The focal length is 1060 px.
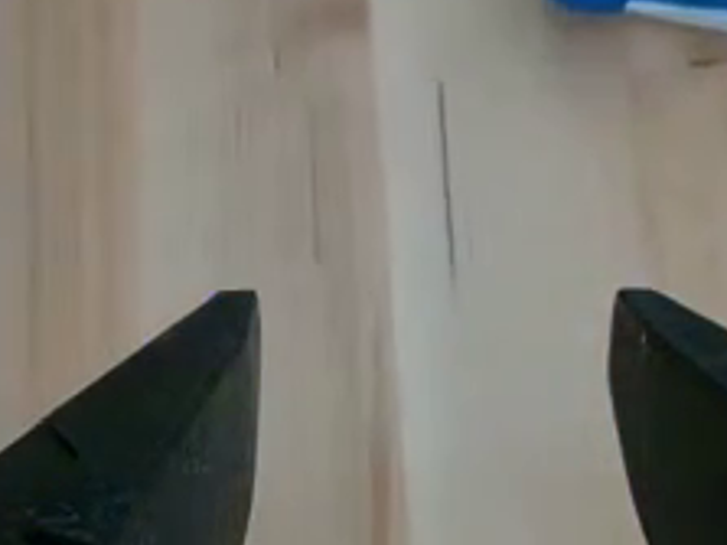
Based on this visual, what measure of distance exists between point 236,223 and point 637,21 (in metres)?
0.08

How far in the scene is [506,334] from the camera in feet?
0.58

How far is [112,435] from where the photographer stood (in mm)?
75

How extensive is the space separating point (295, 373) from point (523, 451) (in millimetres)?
39

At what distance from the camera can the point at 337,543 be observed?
0.17 m

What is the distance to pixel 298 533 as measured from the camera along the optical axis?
0.17m

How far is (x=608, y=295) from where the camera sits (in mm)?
177

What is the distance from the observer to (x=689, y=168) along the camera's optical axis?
180 millimetres

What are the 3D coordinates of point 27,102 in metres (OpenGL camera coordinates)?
(-0.061, 0.031, -0.192)

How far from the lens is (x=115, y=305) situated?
184 mm

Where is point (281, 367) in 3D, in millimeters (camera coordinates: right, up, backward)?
(-13, -15, -179)

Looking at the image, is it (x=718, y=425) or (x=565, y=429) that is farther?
(x=565, y=429)

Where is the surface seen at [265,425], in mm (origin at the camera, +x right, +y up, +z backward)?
(-16, -25, -178)

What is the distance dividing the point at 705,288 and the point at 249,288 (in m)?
0.07

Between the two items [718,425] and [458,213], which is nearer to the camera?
[718,425]

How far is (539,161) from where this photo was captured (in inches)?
7.19

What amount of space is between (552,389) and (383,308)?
3.0cm

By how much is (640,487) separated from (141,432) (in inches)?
2.00

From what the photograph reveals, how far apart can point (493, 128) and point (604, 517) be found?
0.07 metres

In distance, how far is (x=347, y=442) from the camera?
17.6cm
